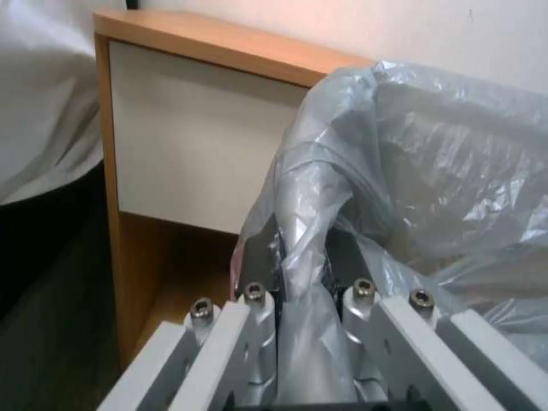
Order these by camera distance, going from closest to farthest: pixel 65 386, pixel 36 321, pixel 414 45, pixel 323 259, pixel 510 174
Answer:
pixel 323 259
pixel 510 174
pixel 36 321
pixel 65 386
pixel 414 45

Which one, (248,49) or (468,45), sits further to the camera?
(468,45)

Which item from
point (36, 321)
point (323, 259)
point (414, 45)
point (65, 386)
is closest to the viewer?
point (323, 259)

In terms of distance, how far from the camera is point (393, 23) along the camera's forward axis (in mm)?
558

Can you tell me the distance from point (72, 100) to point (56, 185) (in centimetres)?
8.6

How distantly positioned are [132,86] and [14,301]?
0.876 feet

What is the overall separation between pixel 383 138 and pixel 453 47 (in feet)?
1.829

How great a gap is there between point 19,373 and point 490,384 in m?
0.545

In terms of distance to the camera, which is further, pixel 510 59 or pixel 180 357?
pixel 510 59

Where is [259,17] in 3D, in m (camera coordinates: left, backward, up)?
(0.029, -0.552, 0.287)

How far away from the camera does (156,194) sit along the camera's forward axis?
0.330m

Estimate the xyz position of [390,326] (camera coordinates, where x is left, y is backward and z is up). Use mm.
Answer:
(-34, -82, -26)

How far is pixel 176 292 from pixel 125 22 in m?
0.397

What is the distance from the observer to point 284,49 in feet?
1.200

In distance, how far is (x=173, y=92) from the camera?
288 mm

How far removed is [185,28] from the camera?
31.6 centimetres

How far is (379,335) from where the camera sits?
0.087 metres

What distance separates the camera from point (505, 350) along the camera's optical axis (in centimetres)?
7.2

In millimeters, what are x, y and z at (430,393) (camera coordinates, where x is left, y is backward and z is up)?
(-38, -67, -34)

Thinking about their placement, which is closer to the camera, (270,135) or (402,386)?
(402,386)

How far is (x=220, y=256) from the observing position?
654 millimetres

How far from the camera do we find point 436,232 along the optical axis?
18.2 cm
